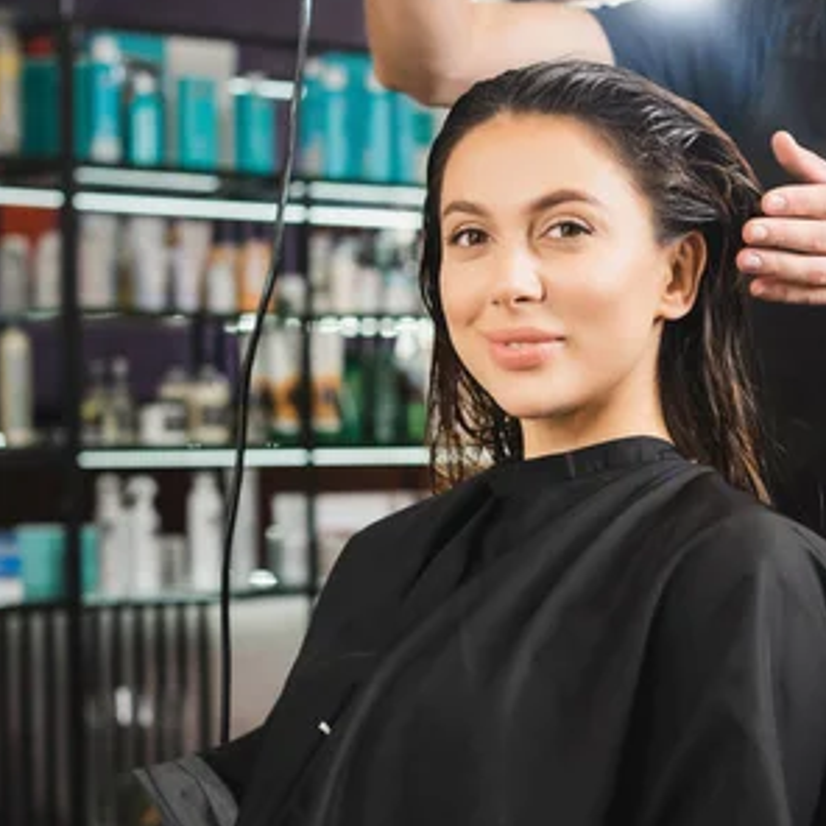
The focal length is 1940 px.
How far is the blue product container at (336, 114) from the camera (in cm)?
513.7
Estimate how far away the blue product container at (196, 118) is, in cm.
487.5
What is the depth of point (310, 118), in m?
5.129
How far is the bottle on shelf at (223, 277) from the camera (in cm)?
496.5
